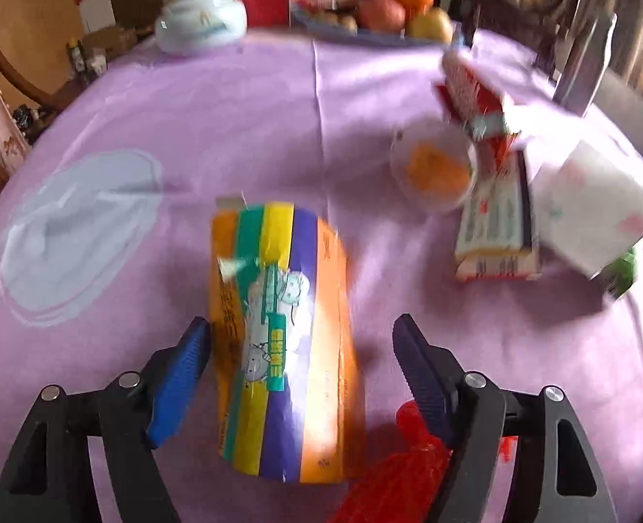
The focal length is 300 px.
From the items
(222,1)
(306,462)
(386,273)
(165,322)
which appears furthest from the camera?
(222,1)

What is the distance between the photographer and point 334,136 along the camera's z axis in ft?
0.651

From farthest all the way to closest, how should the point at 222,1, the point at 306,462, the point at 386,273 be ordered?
1. the point at 222,1
2. the point at 386,273
3. the point at 306,462

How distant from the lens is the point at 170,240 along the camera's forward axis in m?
0.145

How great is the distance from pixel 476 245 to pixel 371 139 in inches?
4.36

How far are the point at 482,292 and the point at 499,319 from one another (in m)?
0.018

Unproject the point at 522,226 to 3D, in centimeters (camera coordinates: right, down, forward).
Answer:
(9.9, -1.5, 12.1)

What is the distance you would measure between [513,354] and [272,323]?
11.8 cm

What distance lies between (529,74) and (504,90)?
0.711 feet

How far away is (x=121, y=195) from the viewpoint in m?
0.161

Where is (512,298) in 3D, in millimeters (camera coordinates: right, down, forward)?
(104, 22, 136)

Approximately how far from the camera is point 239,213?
10.8 centimetres

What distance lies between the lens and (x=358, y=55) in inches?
11.76

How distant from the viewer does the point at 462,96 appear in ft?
0.426

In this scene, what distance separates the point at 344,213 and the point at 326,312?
0.076 m

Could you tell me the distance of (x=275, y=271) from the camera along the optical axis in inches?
3.79

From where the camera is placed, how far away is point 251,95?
231 mm

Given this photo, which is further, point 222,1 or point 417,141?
point 222,1

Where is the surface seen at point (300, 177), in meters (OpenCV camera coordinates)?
(-0.012, -0.050, 0.174)

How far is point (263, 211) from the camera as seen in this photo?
0.106m

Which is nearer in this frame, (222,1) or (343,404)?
(343,404)

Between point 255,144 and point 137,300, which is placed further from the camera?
point 255,144

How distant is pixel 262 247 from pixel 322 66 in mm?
270
